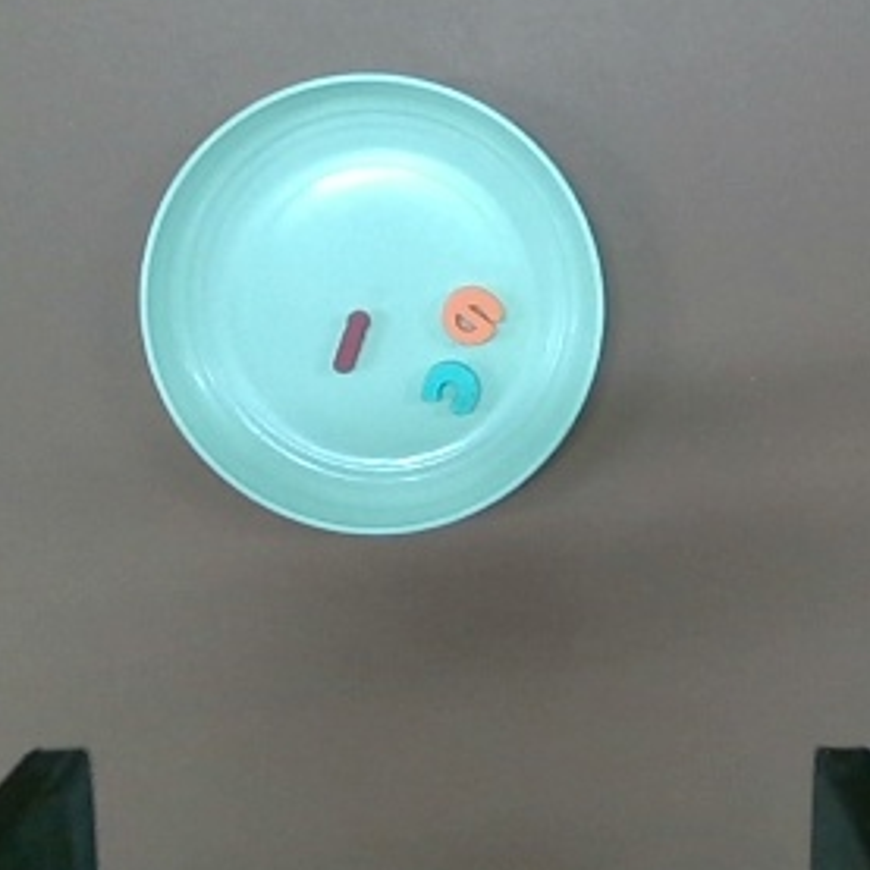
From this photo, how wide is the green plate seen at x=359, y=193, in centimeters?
The green plate seen at x=359, y=193 measures 19.7 cm across.
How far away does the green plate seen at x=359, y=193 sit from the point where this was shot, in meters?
From the lens, the green plate seen at x=359, y=193 is about 0.529 m away.
